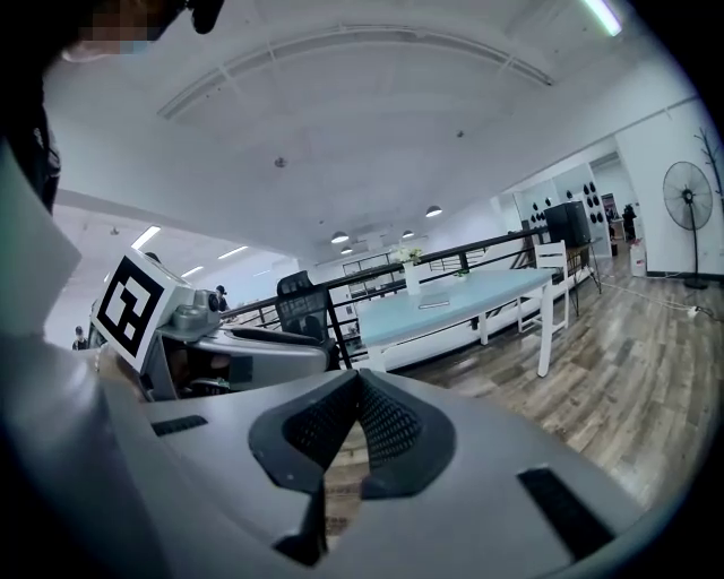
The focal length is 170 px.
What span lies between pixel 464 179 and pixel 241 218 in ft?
18.720

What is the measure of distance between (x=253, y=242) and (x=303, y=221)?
5.658 ft

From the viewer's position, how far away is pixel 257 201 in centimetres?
278.8

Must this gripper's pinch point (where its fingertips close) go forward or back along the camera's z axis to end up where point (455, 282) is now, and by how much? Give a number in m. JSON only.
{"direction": "forward", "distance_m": 1.109}

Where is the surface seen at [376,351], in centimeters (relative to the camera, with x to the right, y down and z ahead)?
(6.1, 26.1, 67.1)

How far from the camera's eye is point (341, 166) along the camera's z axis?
313.4 cm

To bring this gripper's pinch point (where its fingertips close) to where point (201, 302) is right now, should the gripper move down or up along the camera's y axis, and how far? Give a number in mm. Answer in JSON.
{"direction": "up", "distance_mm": 39}

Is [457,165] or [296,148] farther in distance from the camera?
[457,165]

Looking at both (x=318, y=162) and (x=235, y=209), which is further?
(x=318, y=162)

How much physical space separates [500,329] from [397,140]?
3.664 meters

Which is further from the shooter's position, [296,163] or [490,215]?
[490,215]

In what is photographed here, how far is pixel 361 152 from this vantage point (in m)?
2.857

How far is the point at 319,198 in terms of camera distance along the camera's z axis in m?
4.033

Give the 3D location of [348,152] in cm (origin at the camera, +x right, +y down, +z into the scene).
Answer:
(-23.1, -258.6, 276.1)

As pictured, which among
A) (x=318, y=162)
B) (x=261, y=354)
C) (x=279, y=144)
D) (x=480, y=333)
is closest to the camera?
(x=261, y=354)

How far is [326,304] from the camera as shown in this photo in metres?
1.342

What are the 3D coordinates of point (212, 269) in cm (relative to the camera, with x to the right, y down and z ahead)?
(-526.4, -62.1, 489.9)

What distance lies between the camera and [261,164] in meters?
2.128

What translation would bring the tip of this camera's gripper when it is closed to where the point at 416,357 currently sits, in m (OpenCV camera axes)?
(0.561, 0.650, 1.475)

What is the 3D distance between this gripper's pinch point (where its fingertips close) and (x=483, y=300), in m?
0.798

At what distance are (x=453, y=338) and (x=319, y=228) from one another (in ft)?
16.466

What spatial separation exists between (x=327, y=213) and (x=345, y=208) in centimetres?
58.9

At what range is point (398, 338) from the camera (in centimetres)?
65.9

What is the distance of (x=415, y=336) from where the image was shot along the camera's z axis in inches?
26.37

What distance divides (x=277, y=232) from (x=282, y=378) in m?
4.614

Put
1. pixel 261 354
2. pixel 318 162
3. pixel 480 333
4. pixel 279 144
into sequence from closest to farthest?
pixel 261 354
pixel 480 333
pixel 279 144
pixel 318 162

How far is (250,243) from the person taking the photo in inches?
127.68
